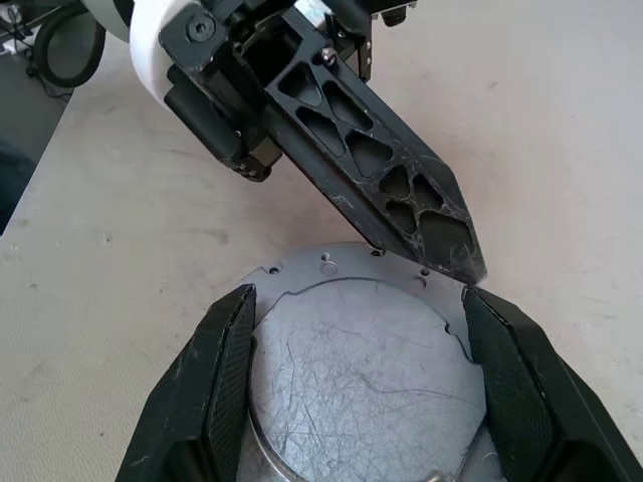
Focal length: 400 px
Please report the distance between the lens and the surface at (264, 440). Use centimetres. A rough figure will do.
Estimated at 8 centimetres.

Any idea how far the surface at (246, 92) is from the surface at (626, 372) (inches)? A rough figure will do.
Close to 6 inches.

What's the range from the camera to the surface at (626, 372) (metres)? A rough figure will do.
0.13 metres.

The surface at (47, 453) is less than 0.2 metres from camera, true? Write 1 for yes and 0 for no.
1

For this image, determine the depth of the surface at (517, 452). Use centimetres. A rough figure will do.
About 7 centimetres from the camera.

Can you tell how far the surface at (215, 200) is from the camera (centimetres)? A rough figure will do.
17 centimetres.

